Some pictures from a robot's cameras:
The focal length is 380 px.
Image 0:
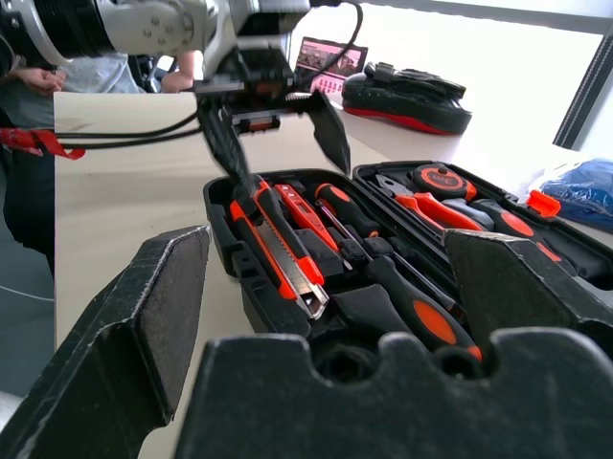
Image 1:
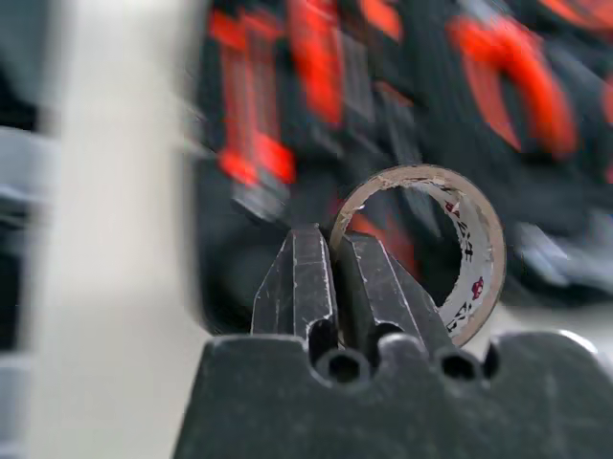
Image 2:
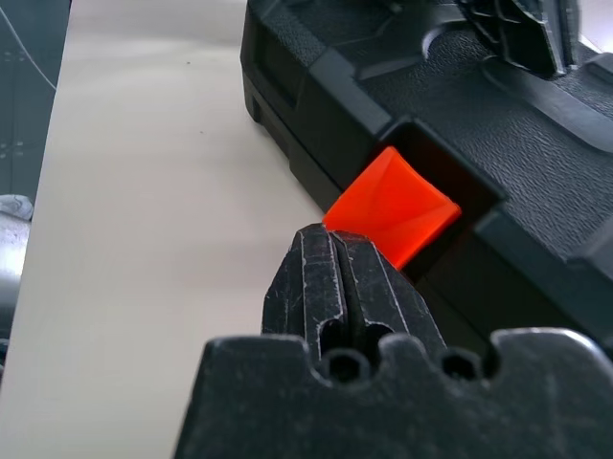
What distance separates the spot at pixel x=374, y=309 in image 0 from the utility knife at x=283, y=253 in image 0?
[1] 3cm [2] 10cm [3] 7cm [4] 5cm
[3]
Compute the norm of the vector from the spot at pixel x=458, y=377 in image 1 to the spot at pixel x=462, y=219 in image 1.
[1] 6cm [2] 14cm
[1]
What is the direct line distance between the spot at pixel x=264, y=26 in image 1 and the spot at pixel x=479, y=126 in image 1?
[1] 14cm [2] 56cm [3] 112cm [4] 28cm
[1]
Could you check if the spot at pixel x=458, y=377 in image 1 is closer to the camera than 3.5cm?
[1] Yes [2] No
[2]
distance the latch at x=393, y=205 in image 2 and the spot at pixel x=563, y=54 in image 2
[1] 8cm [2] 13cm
[1]
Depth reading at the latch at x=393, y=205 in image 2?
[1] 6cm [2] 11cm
[2]
